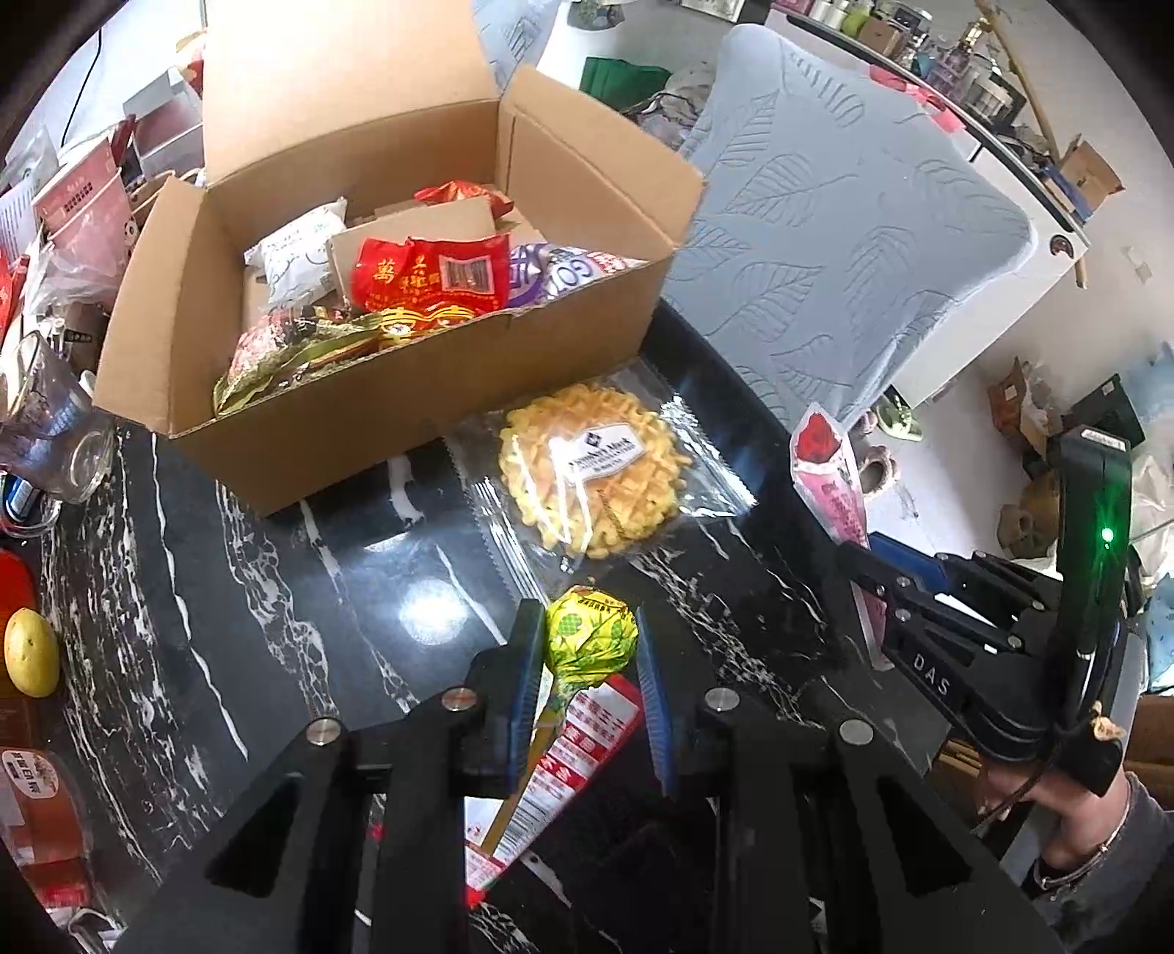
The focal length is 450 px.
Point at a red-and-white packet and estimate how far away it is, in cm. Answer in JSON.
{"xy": [825, 475], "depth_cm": 20.4}
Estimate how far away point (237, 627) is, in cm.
16.9
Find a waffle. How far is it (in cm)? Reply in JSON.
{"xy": [596, 518], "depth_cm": 19.3}
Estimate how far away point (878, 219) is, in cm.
35.7
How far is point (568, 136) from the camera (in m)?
0.208
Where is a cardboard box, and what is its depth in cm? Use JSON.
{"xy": [527, 144], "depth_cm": 24.6}
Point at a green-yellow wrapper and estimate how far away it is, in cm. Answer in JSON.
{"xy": [588, 624], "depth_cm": 11.2}
